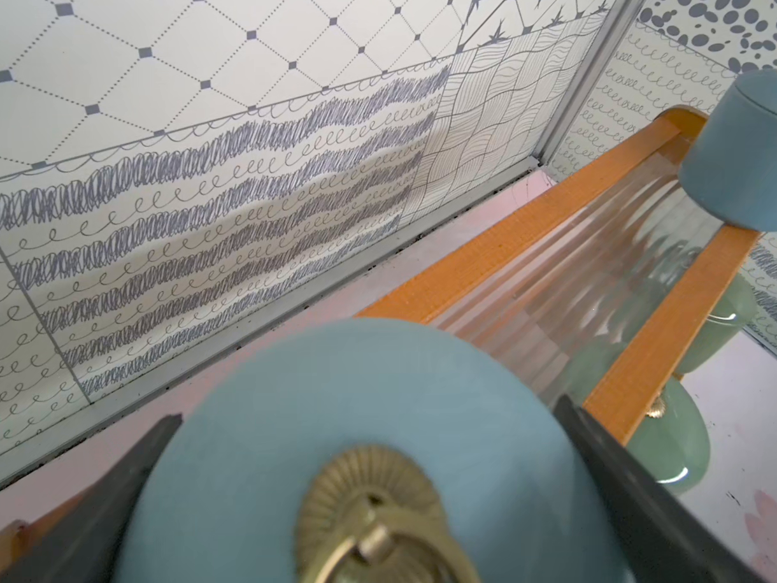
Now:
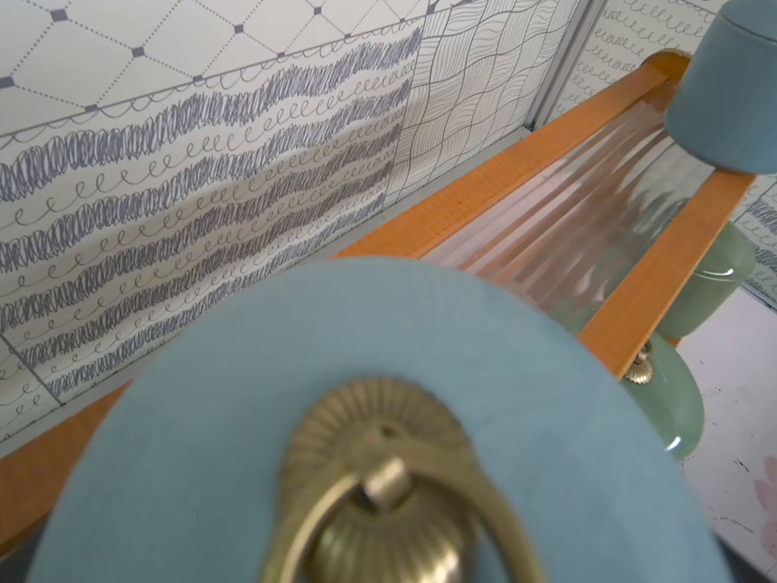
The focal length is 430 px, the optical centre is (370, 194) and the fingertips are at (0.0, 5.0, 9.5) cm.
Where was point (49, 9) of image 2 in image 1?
[138, 47]
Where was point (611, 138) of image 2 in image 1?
[629, 186]
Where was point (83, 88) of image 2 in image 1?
[155, 115]
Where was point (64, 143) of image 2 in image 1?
[132, 163]
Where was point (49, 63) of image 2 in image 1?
[131, 93]
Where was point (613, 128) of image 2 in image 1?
[632, 178]
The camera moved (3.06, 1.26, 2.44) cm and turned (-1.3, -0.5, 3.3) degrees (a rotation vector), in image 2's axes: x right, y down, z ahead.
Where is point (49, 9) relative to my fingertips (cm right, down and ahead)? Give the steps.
Match in image 1: (138, 47)
Lens distortion: small
With the camera's turn undone = (138, 47) rotated by (1.3, 0.5, -3.3) degrees = (133, 50)
Parallax in x = 133 - 49 = 84 px
Pixels from centre = 133 - 370 = -237 px
Depth = (focal length × move right - pixels from centre × move ahead) / parallax = (430 × 3.06 - (-237) × 2.44) / 84 = (1315.8 - (-578.28)) / 84 = 1894.08 / 84 = 22.5 cm
Right of the camera ≈ -16.8 cm
Down from the camera ≈ -9.1 cm
From the fingertips = (right, down, depth) - fingertips = (-16.8, -9.1, 22.5) - (0.0, 5.0, 9.5) = (-16.8, -14.1, 13.0) cm
Is that point where the fingertips would close? no
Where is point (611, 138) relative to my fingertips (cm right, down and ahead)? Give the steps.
Match in image 1: (629, 186)
Lens distortion: small, but non-square pixels can throw off triangulation
Depth ≈ 27.9 cm
Right of the camera ≈ 15.7 cm
Down from the camera ≈ -3.4 cm
From the fingertips = (right, down, depth) - fingertips = (15.7, -3.4, 27.9) - (0.0, 5.0, 9.5) = (15.7, -8.4, 18.4) cm
Is that point where the fingertips would close? no
